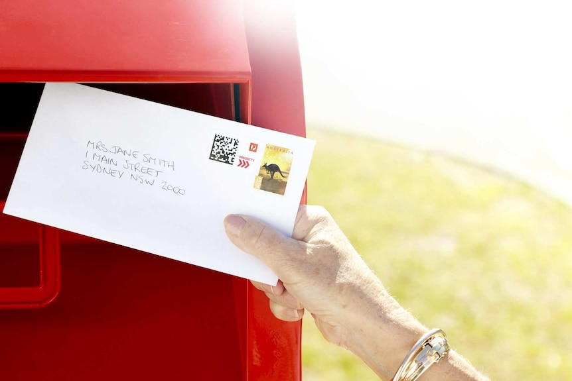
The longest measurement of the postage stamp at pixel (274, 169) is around 3 centimetres.
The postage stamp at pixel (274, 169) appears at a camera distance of 78 centimetres.
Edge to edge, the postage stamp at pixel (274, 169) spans 2 centimetres.
